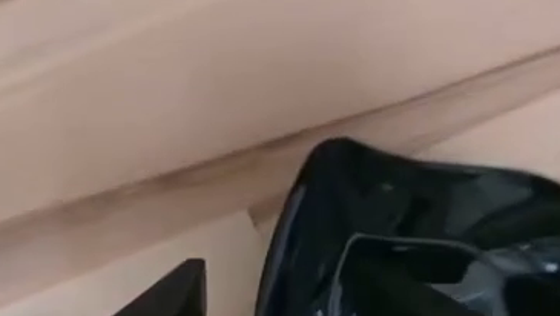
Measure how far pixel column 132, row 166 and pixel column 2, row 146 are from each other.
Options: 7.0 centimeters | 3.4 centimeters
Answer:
3.4 centimeters
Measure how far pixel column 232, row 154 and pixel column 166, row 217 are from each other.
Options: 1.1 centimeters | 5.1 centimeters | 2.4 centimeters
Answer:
2.4 centimeters
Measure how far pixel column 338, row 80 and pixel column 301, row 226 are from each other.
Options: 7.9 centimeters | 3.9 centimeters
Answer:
3.9 centimeters
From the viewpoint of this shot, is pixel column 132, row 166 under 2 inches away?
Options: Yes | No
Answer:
No
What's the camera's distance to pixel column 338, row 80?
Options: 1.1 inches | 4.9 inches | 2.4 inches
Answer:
4.9 inches
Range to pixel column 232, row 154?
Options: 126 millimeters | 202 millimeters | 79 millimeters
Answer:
126 millimeters
